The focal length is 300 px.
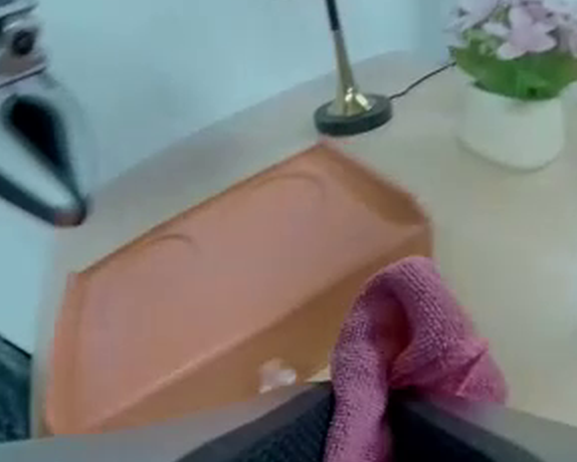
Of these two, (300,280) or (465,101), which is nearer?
(300,280)

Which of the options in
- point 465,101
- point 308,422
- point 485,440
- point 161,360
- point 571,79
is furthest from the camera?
point 465,101

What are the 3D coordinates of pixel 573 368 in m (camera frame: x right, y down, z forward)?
(0.168, 0.087, 0.121)

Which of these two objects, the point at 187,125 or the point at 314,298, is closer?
the point at 314,298

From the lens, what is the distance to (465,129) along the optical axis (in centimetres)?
31.6

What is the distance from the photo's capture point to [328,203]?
20.2 cm

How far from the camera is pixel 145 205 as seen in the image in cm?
48.2

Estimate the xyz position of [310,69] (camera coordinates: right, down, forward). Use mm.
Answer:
(44, -439, 771)

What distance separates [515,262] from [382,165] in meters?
0.203

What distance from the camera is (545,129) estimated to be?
230 mm

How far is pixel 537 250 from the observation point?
0.190 meters

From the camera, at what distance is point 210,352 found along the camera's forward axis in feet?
0.485

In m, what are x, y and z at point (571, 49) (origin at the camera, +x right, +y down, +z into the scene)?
(0.233, -0.165, 0.163)

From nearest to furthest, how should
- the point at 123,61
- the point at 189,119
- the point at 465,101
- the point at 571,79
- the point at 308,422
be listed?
the point at 308,422 < the point at 571,79 < the point at 465,101 < the point at 123,61 < the point at 189,119

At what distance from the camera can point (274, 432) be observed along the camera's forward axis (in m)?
0.070

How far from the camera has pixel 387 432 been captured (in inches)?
3.38

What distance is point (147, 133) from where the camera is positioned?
2.172ft

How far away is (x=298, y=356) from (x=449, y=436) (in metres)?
0.116

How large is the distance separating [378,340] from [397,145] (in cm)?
33.9

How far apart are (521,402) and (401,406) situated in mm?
113

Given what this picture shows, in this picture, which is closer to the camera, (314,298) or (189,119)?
(314,298)

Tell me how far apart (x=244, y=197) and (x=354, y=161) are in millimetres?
92

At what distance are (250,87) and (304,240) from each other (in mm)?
656
